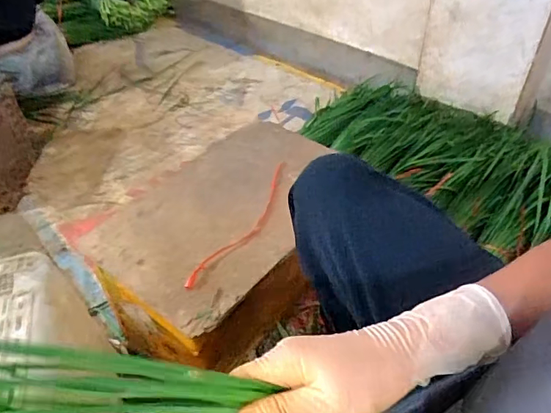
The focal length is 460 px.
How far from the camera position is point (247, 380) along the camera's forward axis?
294mm

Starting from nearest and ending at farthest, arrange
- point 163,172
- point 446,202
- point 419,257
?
point 419,257
point 446,202
point 163,172

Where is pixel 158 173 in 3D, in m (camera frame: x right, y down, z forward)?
(-0.352, -0.098, 1.376)

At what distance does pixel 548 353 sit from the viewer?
27.5 centimetres

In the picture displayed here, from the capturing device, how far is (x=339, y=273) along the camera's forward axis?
578 mm

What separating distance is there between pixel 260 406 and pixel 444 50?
3.744 feet

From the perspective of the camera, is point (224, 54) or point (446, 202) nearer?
point (446, 202)

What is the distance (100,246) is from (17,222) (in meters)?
0.587

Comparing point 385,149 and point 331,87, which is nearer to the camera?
point 385,149

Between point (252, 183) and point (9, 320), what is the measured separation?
0.465 m

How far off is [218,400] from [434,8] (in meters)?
1.119

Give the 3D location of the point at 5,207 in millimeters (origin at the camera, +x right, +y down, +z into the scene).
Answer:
(-741, 2, 1224)

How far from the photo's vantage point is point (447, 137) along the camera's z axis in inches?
45.98

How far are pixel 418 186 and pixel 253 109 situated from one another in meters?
0.701

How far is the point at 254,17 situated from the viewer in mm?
1820

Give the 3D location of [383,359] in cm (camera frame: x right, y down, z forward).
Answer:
(6.8, 9.8, 29.8)

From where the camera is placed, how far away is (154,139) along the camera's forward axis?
144.2cm

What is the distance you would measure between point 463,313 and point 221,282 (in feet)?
1.385

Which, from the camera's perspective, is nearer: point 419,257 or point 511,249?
point 419,257

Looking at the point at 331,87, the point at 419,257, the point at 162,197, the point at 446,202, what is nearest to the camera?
the point at 419,257

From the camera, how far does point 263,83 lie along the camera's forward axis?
171.0 cm

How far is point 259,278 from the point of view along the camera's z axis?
2.315 feet

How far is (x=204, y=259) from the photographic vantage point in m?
0.734
